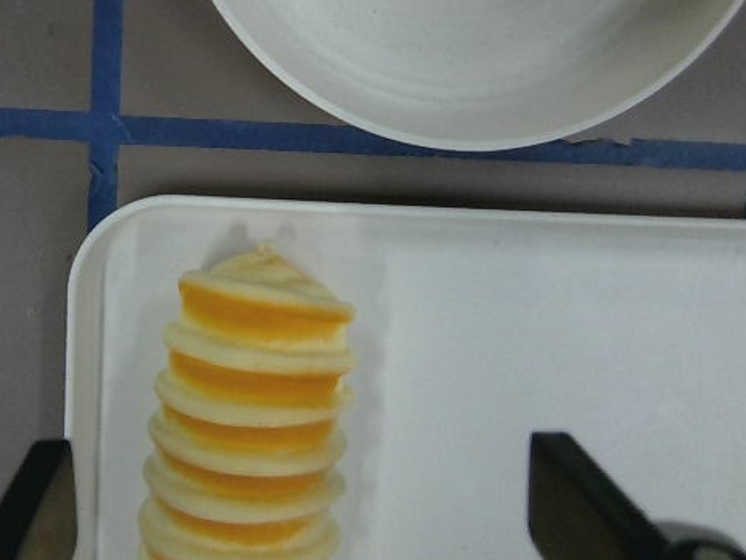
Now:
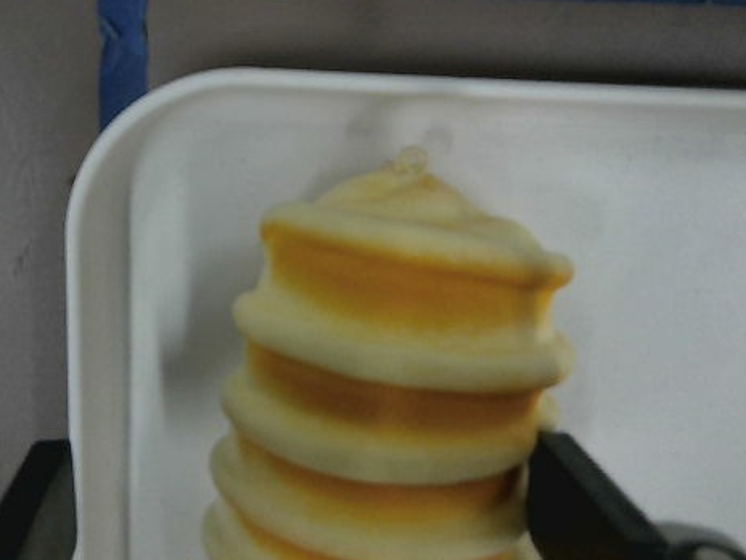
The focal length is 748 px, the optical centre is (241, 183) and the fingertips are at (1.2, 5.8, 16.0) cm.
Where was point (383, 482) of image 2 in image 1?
[237, 425]
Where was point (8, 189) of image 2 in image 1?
[30, 262]
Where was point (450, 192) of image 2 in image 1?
[286, 265]
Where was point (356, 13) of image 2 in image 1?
[239, 161]
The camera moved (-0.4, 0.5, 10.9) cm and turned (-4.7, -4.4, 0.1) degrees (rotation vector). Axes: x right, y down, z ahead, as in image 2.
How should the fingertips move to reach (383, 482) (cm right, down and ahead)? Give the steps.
Same point in image 1: (237, 425)
Lens distortion: small
With the camera's turn undone = (237, 425) rotated by (4.7, 4.4, -0.1) degrees = (294, 359)
Parallax in y = 359 − 482 = -123 px
Pixels from centre = 359 − 183 = 176 px
Depth = (focal length × move down − pixels from centre × move ahead) / parallax = (748 × 0.5 − 176 × 10.9) / (-123) = (374 − 1918.4) / (-123) = -1544.4 / (-123) = 12.6 cm
Right of the camera = (x − centre x) × depth / focal length = (383 − 241) × 12.6 / 748 = 2.4 cm
Down from the camera = (y − centre y) × depth / focal length = (482 − 183) × 12.6 / 748 = 5.0 cm
Offset = (right, down, depth) − fingertips = (2.4, 5.0, 12.6) − (1.2, 5.8, 16.0) = (1.2, -0.8, -3.4) cm
Would closing now pinch that exact spot? maybe
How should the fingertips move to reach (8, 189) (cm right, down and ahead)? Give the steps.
Same point in image 1: (30, 262)
Lens distortion: small
With the camera's turn undone = (30, 262) rotated by (4.7, 4.4, -0.1) degrees = (92, 200)
Parallax in x = 92 − 8 = 84 px
Pixels from centre = 92 − 241 = -149 px
Depth = (focal length × move right − pixels from centre × move ahead) / parallax = (748 × (-0.4) − (-149) × 10.9) / 84 = (-299.2 − (-1624.1)) / 84 = 1324.9 / 84 = 15.8 cm
Right of the camera = (x − centre x) × depth / focal length = (8 − 241) × 15.8 / 748 = -4.9 cm
Down from the camera = (y − centre y) × depth / focal length = (189 − 183) × 15.8 / 748 = 0.1 cm
Offset = (right, down, depth) − fingertips = (-4.9, 0.1, 15.8) − (1.2, 5.8, 16.0) = (-6.1, -5.7, -0.2) cm
Would closing now pinch that exact spot? no
